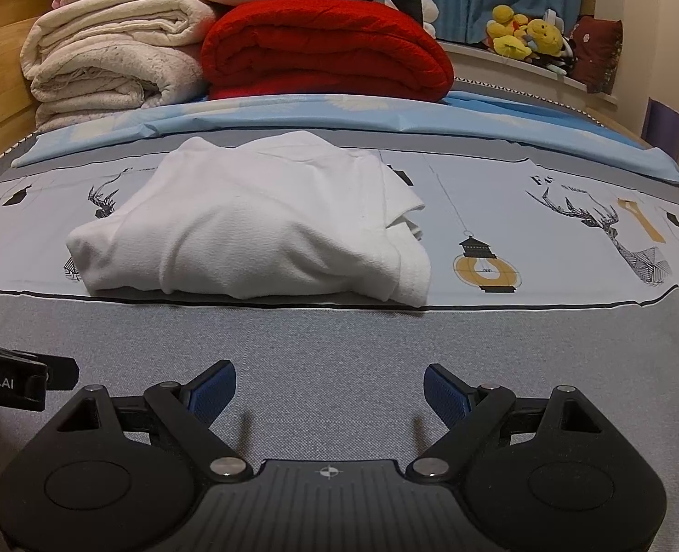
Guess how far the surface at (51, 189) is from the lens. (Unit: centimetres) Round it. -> Roughly 40cm.
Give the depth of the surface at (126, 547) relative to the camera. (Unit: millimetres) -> Depth: 30mm.
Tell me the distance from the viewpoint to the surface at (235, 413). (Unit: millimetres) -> It's 175mm away.
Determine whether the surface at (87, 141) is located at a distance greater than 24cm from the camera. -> yes
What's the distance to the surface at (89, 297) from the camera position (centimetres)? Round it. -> 23cm from the camera.
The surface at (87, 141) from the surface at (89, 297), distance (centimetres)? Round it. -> Estimated: 52cm.
